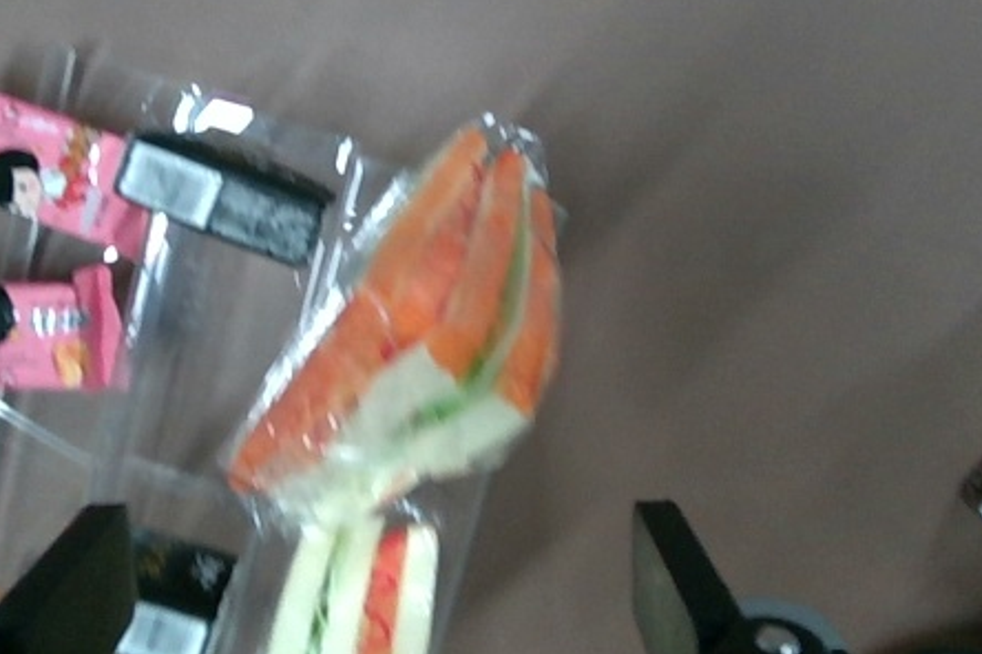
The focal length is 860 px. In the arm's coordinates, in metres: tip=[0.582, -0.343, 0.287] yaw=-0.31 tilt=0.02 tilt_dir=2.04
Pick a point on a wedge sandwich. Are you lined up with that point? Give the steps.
Wedge sandwich: pixel (357, 646)
Where the gripper would land: (408, 409)
Gap right in the picture ≈ -0.024 m
Gap up in the picture ≈ -0.102 m
Picture right, in the arm's axes = (cos(yaw), sin(yaw)) = (cos(-0.31), sin(-0.31)) = (0.952, -0.305)
Picture up, in the arm's axes = (-sin(yaw), cos(yaw)) = (0.305, 0.952)
Move = gap right * picture right + gap up * picture up = -0.024 * (0.952, -0.305) + (-0.102) * (0.305, 0.952) = (-0.054, -0.090) m
Target = tip + move = (0.582, -0.343) + (-0.054, -0.090) = (0.528, -0.433) m
Length of the move = sqrt((-0.054)^2 + (-0.090)^2) = 0.105 m
Lined up (within 0.02 m)? 0.105 >= 0.02, so no
